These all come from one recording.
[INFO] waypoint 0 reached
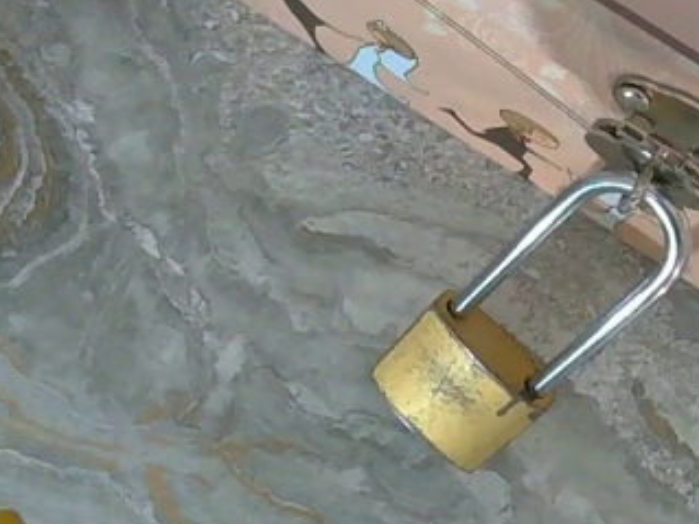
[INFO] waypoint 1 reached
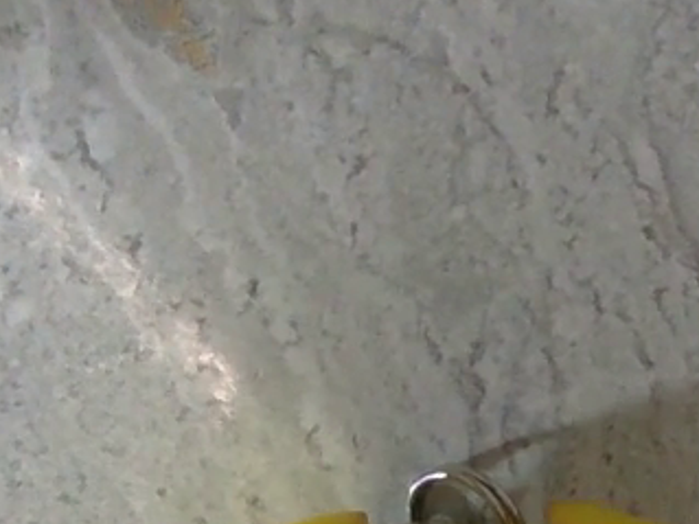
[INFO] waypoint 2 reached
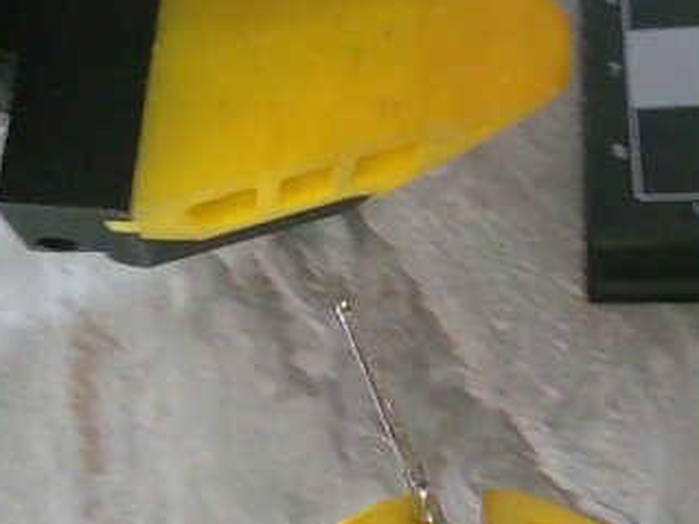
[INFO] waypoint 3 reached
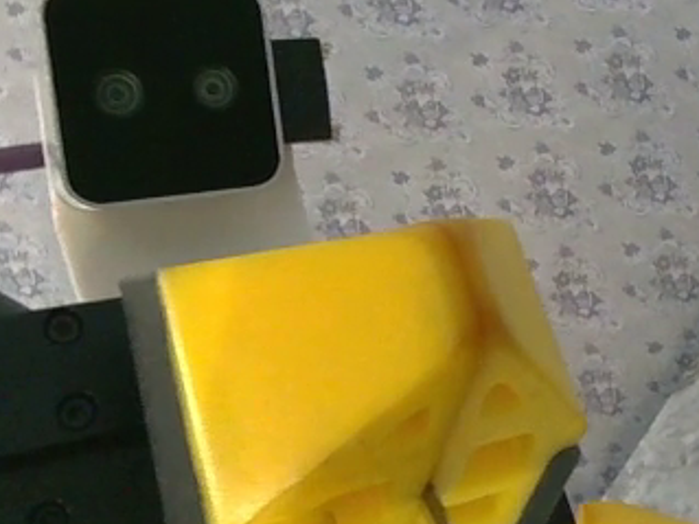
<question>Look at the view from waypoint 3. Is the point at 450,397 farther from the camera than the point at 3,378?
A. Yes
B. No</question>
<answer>B.</answer>
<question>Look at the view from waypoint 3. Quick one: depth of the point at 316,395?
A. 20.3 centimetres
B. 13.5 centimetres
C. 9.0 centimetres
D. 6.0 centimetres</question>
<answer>C.</answer>
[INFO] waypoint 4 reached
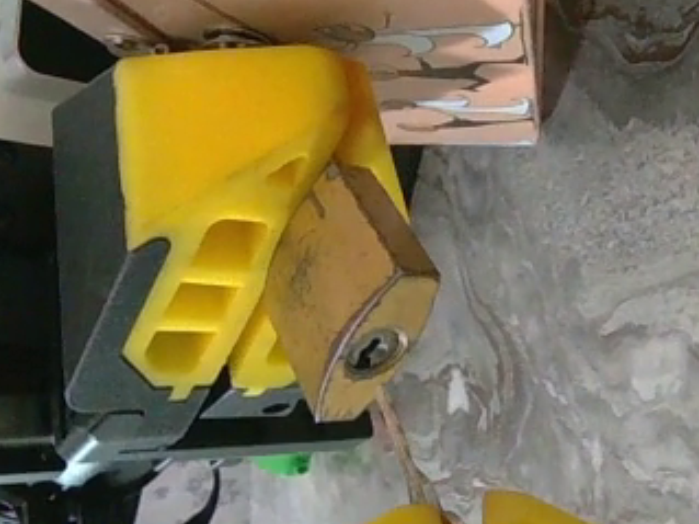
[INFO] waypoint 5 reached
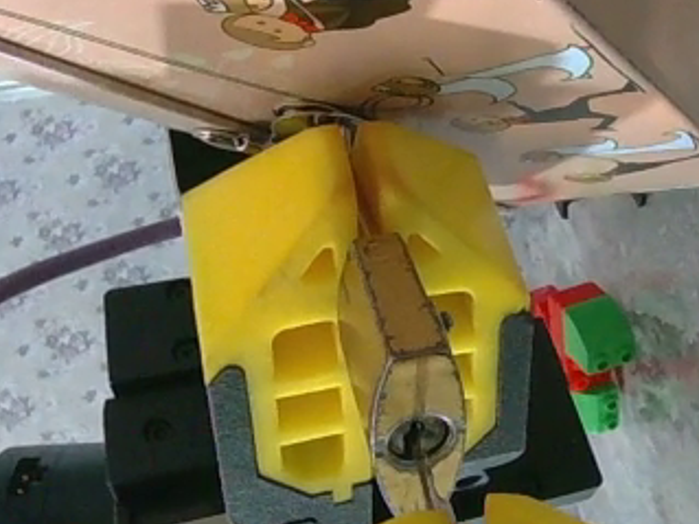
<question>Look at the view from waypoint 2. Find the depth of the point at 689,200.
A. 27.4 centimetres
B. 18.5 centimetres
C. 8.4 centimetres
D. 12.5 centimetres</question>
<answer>A.</answer>
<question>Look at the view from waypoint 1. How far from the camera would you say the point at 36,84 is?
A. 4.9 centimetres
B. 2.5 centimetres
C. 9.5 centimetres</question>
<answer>C.</answer>
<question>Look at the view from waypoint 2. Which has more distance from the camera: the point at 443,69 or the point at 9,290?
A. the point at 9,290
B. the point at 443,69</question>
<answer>A.</answer>
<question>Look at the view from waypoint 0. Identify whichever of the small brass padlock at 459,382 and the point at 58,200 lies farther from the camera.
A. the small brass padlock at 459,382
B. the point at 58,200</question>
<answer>B.</answer>
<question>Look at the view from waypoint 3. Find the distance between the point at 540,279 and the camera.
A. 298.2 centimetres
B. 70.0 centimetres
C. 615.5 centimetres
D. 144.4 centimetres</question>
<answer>B.</answer>
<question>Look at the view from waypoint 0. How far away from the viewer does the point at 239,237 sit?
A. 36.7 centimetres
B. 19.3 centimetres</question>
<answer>B.</answer>
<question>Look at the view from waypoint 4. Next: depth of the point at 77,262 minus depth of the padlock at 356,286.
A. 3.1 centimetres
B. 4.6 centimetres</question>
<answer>A.</answer>
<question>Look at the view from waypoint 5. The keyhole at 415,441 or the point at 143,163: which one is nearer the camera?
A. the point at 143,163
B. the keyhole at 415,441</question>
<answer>B.</answer>
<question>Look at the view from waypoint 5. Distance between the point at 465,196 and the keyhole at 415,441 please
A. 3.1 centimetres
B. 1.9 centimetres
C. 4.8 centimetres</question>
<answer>C.</answer>
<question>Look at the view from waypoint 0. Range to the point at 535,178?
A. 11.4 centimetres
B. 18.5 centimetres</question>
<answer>B.</answer>
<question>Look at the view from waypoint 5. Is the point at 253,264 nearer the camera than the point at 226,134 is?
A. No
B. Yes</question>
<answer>B.</answer>
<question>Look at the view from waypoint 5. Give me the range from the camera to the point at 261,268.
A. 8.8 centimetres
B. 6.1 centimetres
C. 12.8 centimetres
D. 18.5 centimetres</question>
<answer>C.</answer>
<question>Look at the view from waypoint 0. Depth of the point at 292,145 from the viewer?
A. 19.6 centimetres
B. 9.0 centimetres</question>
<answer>A.</answer>
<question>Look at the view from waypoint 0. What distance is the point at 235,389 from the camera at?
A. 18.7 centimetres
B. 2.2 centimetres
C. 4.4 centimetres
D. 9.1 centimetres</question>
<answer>A.</answer>
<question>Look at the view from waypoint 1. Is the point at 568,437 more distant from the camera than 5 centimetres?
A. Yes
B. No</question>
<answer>A.</answer>
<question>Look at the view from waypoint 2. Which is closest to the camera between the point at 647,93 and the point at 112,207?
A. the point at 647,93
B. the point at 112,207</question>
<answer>B.</answer>
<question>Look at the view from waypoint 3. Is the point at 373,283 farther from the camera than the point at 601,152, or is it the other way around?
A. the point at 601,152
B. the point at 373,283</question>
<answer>A.</answer>
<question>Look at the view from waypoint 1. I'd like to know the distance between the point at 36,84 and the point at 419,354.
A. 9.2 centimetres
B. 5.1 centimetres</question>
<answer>B.</answer>
